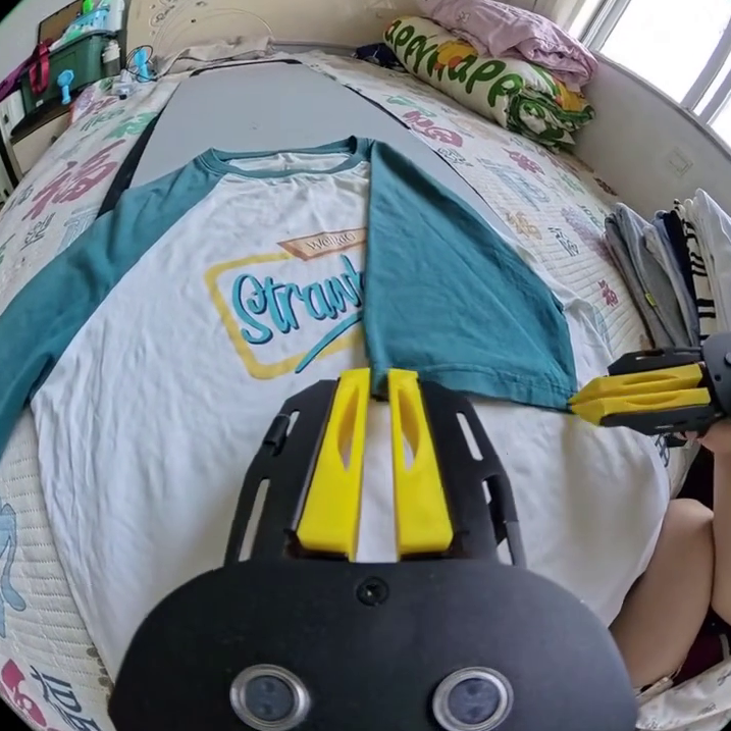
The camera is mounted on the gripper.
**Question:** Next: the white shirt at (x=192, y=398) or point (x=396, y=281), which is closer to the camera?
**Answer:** white shirt at (x=192, y=398)

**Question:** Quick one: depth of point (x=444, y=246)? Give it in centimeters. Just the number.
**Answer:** 31.4

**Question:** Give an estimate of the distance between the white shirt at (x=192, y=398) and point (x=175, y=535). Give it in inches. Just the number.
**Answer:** 3.9

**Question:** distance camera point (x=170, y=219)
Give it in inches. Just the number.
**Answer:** 10.5

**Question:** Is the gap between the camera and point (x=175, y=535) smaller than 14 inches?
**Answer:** Yes.

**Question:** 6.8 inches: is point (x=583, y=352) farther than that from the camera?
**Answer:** Yes.

